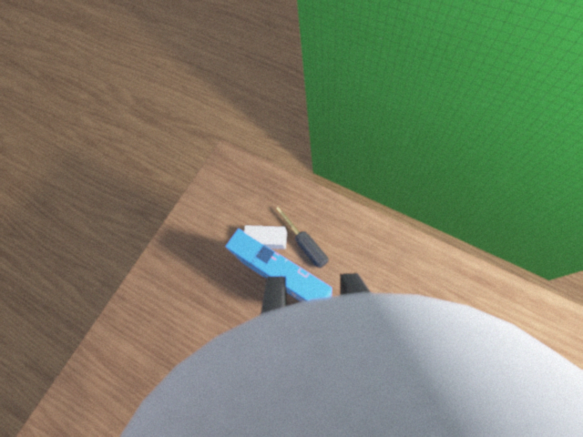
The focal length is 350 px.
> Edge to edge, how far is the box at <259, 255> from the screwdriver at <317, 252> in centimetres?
3
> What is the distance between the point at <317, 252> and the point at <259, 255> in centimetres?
12
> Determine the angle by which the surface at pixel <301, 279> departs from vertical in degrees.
90
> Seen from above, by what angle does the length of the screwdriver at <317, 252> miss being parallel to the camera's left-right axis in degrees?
52
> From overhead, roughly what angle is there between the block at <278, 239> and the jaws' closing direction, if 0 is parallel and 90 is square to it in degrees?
6
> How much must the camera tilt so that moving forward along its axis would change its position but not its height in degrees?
70
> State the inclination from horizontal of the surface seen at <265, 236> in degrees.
0
